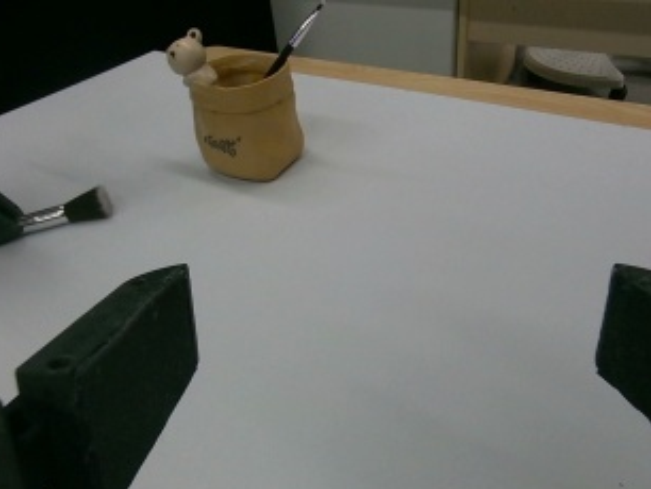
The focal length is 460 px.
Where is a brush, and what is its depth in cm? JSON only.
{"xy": [90, 207], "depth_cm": 34.2}
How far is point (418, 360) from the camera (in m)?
0.226
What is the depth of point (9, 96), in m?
1.002
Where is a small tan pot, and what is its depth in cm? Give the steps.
Pixel: (249, 139)
Opposite edges: (233, 57), (258, 180)
Size in pixels = √((258 - 233)² + (180 - 57)²) = 126 px
Real size ≈ 10.1 cm
Depth = focal length · real size / size in pixels = 460 · 10.1 / 126 = 36.9 cm
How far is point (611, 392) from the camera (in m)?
0.204
